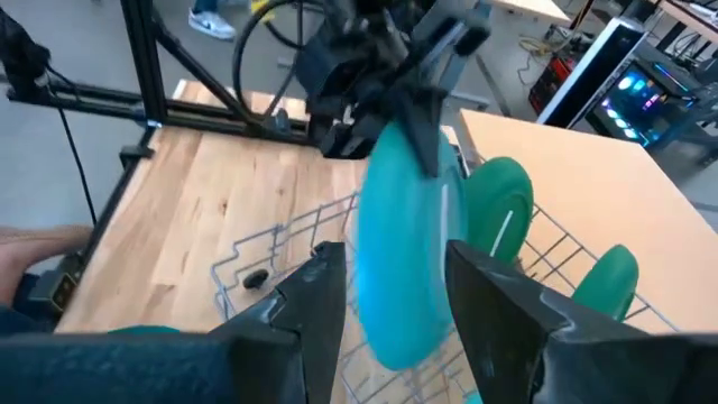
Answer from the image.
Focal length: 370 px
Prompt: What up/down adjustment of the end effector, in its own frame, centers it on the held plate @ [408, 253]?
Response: Down by 7.6 centimeters.

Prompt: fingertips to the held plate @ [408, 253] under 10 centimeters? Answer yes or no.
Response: No.

